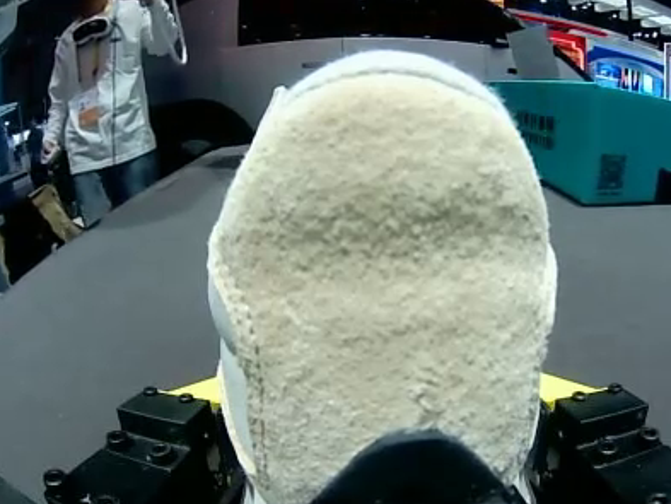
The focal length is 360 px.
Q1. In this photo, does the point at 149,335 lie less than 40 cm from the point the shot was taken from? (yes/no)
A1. yes

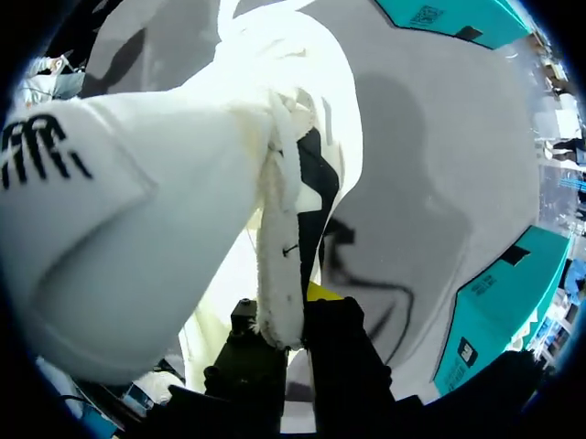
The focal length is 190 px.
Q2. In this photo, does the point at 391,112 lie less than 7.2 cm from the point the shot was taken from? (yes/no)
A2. no

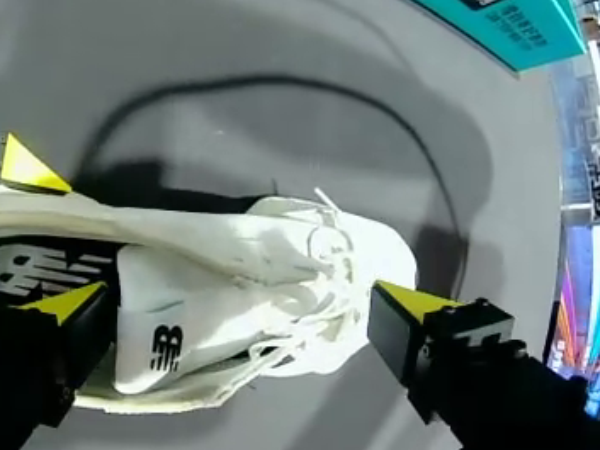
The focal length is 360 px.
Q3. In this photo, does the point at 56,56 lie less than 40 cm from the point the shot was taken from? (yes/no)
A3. yes

